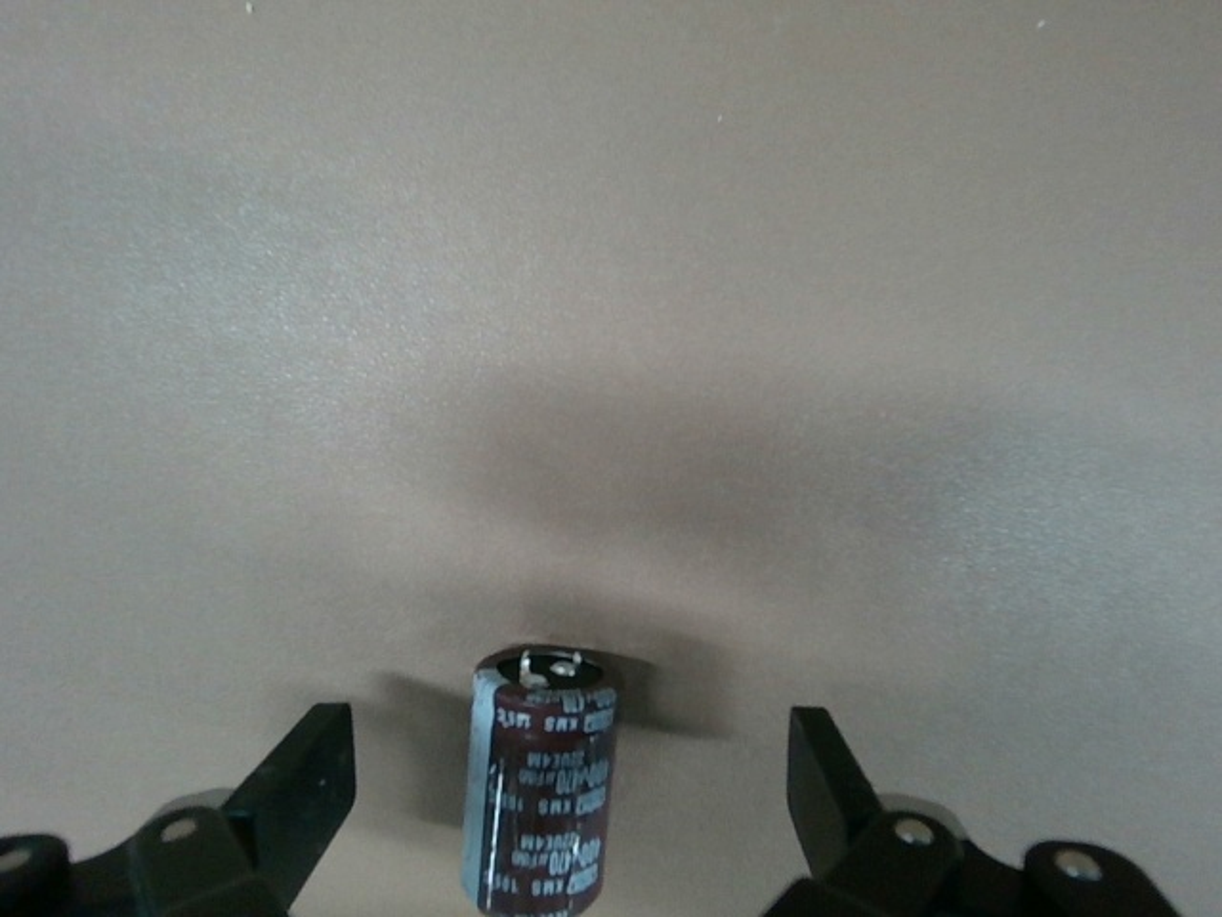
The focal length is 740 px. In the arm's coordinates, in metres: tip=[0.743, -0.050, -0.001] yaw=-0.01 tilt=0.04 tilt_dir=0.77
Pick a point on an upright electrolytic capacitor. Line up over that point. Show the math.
Upright electrolytic capacitor: pixel (545, 776)
Spot straight below the gripper: (570, 746)
Offset right in the image: about -0.004 m
Offset up in the image: about 0.006 m (measured in the arm's xy plane; from this camera angle, the point appears below the landing spot)
Image right, in the arm's axes = (cos(yaw), sin(yaw)) = (cos(-0.01), sin(-0.01)) = (1.000, -0.010)
Image up, in the arm's axes = (-sin(yaw), cos(yaw)) = (0.010, 1.000)
Move = offset right * image right + offset up * image up = -0.004 * (1.000, -0.010) + 0.006 * (0.010, 1.000) = (-0.004, 0.006) m
Target = tip + move = (0.743, -0.050) + (-0.004, 0.006) = (0.739, -0.044) m
Distance to move = sqrt((-0.004)^2 + 0.006^2) = 0.007 m
Lined up already (within 0.02 m)? 0.007 < 0.02, so yes
